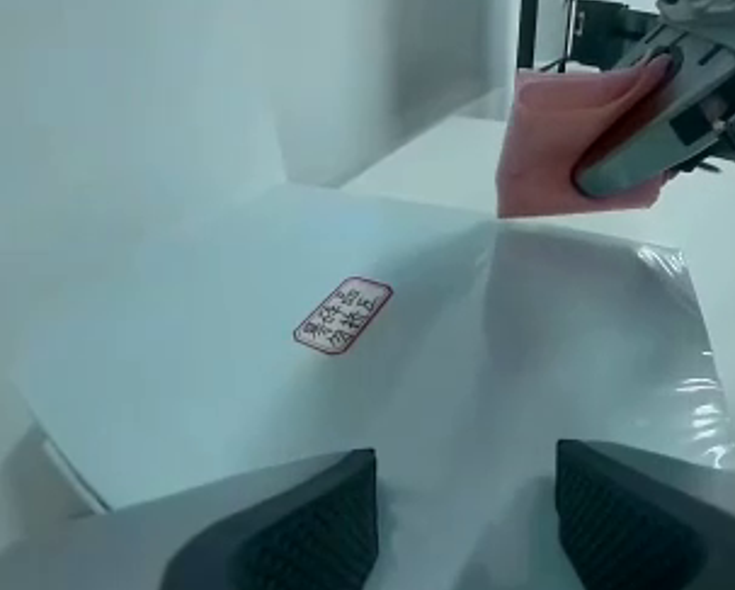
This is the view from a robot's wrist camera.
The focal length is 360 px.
how far away is the glossy sheet at (505,331) from the camera in this shot
12.9 cm
How long would a straight line from the surface at (302,350) to the surface at (699,193) be?
53.9 cm
How much deeper does the surface at (629,103) sit in the image than the surface at (614,430)?
3.2 cm
Where in the image do you see the cloth, and how far from the camera (in cm)?
(551,144), 15.4 cm
